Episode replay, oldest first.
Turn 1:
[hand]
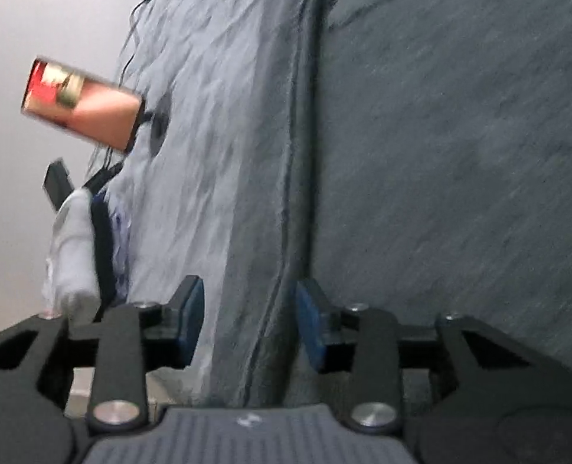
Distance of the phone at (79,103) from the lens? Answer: 436 millimeters.
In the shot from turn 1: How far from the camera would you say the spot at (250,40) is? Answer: 320 millimeters.
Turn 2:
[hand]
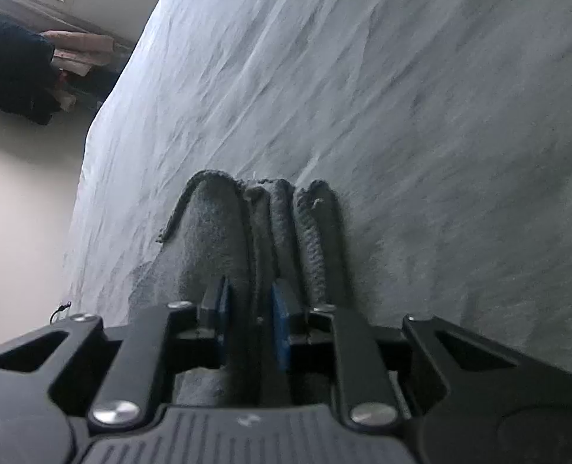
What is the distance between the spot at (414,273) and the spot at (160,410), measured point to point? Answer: 137 millimeters.
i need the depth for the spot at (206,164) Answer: 435 millimeters.
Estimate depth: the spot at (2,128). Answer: 1944 millimeters.
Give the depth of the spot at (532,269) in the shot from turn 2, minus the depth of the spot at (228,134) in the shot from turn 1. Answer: -188 millimeters.
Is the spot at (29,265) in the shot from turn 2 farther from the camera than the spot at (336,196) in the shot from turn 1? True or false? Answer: True.
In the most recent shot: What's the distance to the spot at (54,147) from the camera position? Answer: 2124 millimeters.
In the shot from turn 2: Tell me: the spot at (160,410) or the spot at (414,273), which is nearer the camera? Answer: The spot at (160,410).
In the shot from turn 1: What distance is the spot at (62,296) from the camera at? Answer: 420 millimeters.
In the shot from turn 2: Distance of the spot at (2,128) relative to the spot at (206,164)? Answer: 2120 millimeters.
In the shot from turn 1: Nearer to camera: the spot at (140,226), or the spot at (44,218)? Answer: The spot at (140,226).
